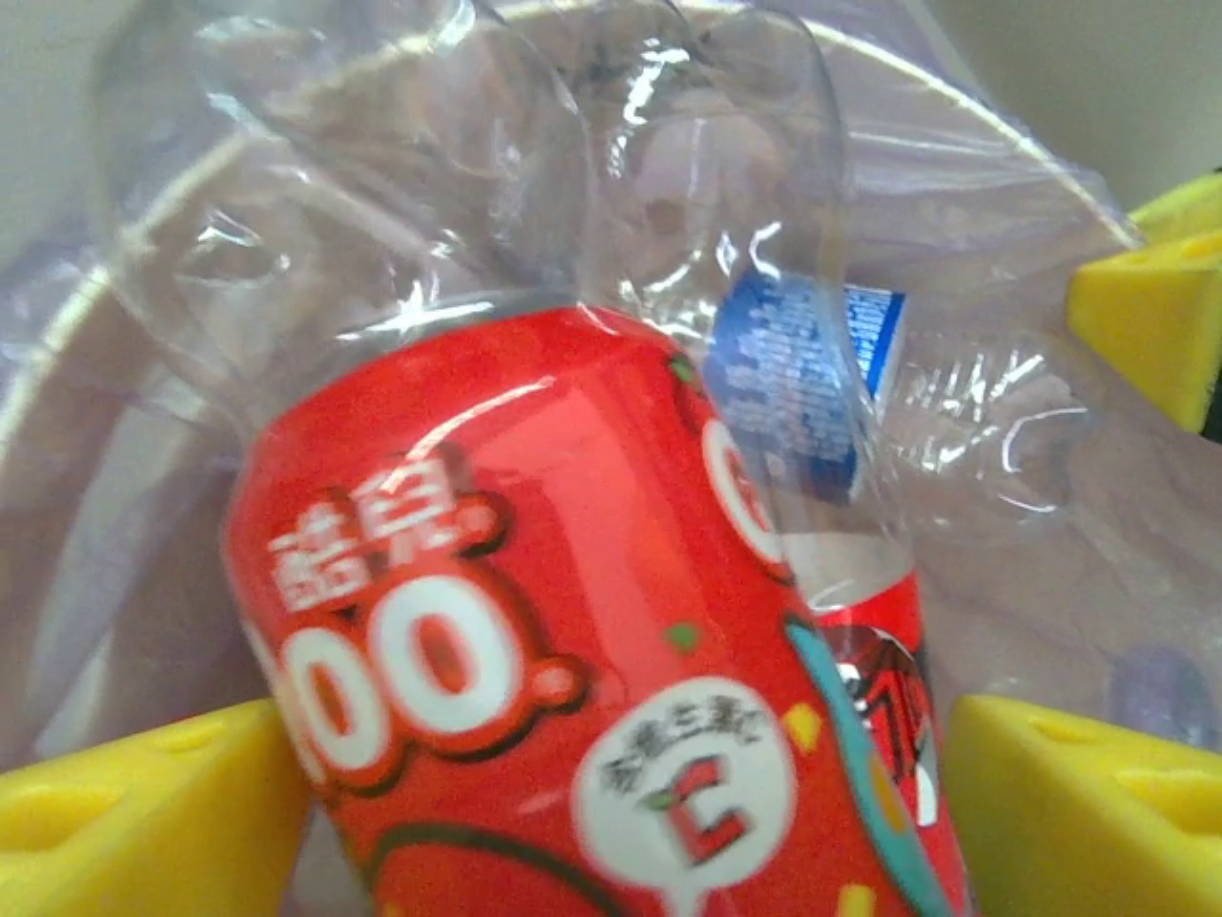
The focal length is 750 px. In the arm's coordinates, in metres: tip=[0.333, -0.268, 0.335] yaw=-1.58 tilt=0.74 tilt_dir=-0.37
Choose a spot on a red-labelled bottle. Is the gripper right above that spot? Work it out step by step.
Red-labelled bottle: pixel (573, 669)
Spot straight below the gripper: (590, 723)
Error right in the image: about -0.012 m
Error up in the image: about 0.009 m
Image right, in the arm's axes = (cos(yaw), sin(yaw)) = (cos(-1.58), sin(-1.58)) = (-0.009, -1.000)
Image up, in the arm's axes = (-sin(yaw), cos(yaw)) = (1.000, -0.009)
Move = error right * image right + error up * image up = -0.012 * (-0.009, -1.000) + 0.009 * (1.000, -0.009) = (0.009, 0.012) m
New position = tip + move = (0.333, -0.268) + (0.009, 0.012) = (0.342, -0.256) m
Distance to move = sqrt(0.009^2 + 0.012^2) = 0.015 m
Lined up (within 0.02 m)? 0.015 < 0.02, so yes
